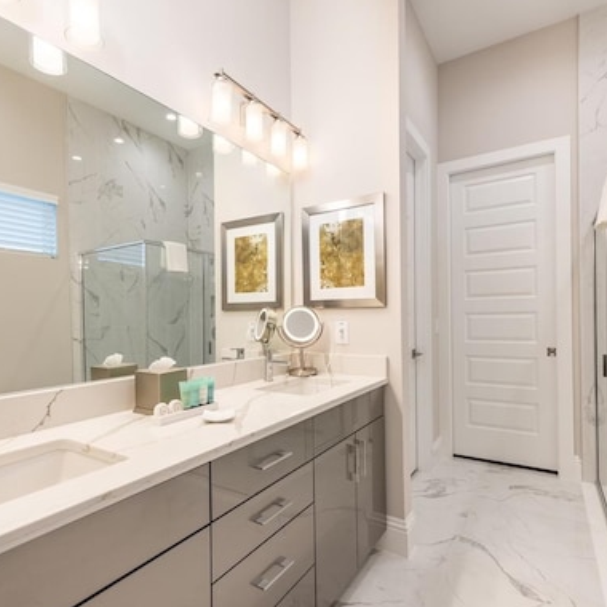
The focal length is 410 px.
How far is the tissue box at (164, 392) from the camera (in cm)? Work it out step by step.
Opposite edges: (134, 378), (187, 378)
True span ~ 17.4 cm
Span in pixels = 187 - 134 = 53 px
Depth = focal length * true span / span in pixels = 410 * 17.4 / 53 = 134.6 cm
